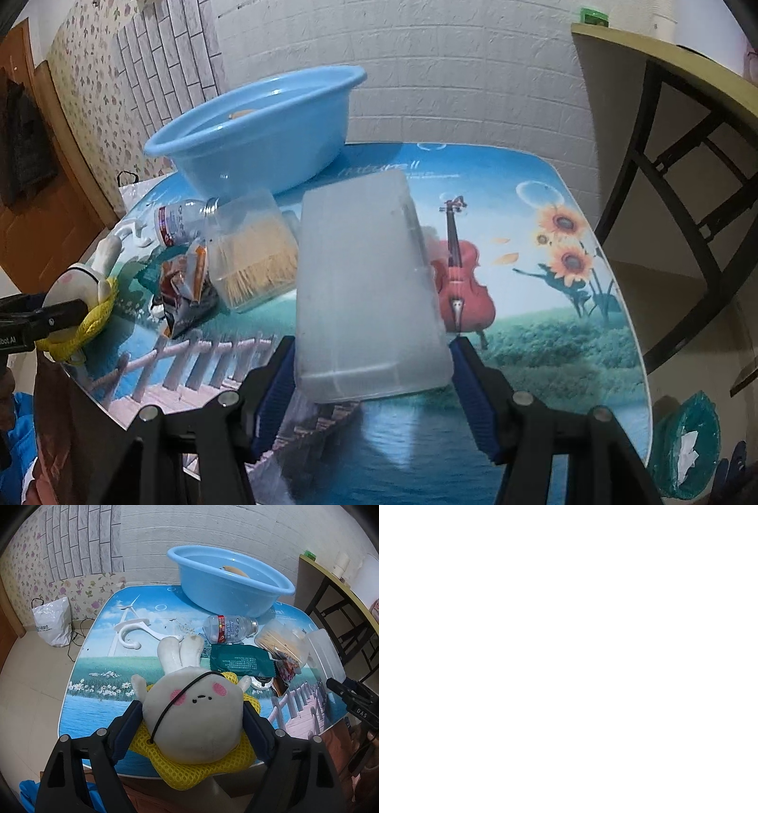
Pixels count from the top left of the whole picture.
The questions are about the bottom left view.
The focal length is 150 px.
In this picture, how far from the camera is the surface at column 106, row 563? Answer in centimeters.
About 52.8 cm.
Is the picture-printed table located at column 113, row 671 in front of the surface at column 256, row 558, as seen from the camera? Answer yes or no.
Yes.
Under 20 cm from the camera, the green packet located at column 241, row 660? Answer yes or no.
Yes.
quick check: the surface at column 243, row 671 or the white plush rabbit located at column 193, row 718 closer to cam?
The white plush rabbit located at column 193, row 718.
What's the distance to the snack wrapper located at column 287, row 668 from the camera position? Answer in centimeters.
About 15.0 cm.
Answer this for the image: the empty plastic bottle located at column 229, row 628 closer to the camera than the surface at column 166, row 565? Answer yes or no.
Yes.
